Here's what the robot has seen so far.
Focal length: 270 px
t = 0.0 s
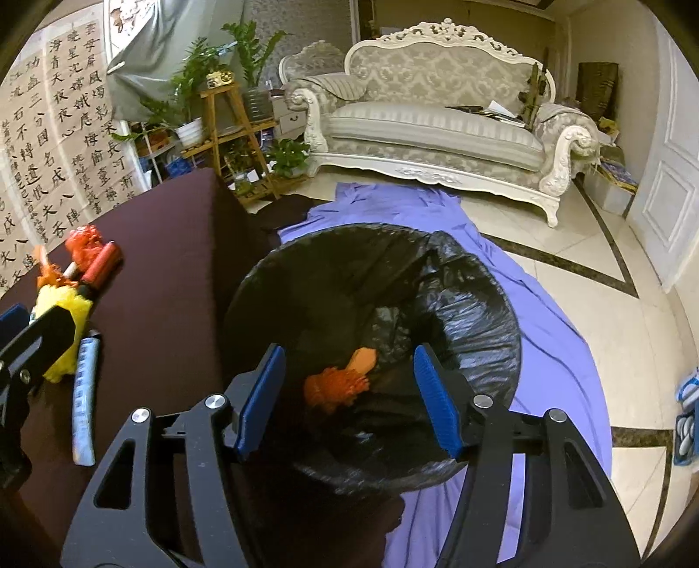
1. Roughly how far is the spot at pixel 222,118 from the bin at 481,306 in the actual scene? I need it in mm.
1532
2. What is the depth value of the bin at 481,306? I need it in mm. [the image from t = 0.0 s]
246
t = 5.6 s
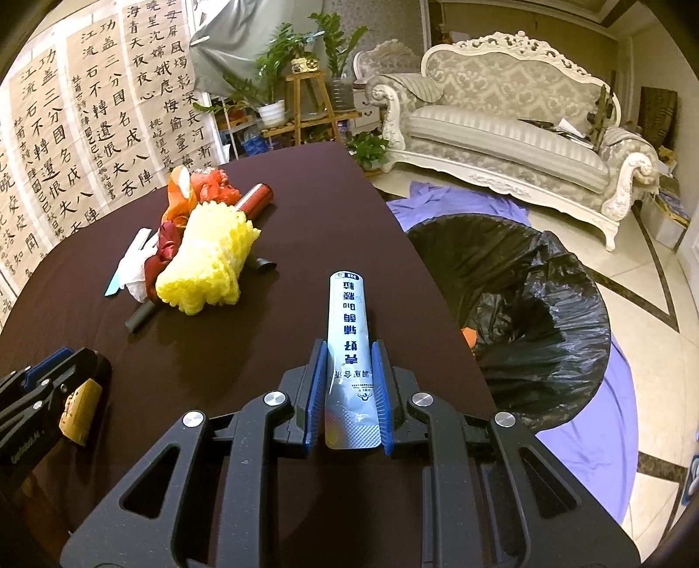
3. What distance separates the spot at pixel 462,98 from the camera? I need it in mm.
1558
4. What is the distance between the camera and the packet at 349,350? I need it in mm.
117
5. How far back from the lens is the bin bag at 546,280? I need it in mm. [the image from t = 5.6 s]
288
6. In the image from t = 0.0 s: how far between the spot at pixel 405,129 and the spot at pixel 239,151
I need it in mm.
931
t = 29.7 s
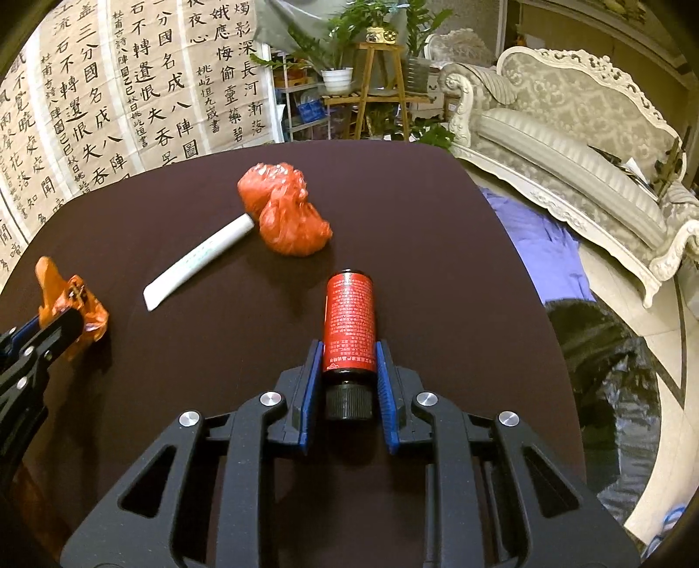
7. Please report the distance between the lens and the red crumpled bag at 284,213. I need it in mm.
157
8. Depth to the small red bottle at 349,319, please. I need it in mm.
117
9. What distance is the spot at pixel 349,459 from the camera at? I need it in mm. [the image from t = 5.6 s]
96
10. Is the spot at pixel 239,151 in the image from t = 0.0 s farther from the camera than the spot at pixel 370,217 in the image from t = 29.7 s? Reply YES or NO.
YES
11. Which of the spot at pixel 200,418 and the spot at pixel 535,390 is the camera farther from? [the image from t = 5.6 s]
spot at pixel 535,390
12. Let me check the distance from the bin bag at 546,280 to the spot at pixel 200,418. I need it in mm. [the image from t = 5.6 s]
379
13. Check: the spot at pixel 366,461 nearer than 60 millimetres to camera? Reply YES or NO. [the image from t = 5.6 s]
NO
